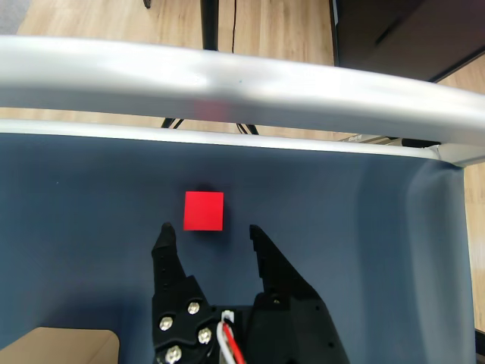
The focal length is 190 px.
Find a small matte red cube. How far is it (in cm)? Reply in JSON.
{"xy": [204, 206], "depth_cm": 15.1}
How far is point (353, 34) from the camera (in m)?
1.02
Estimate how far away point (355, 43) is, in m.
1.00
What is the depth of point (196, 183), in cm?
18.1
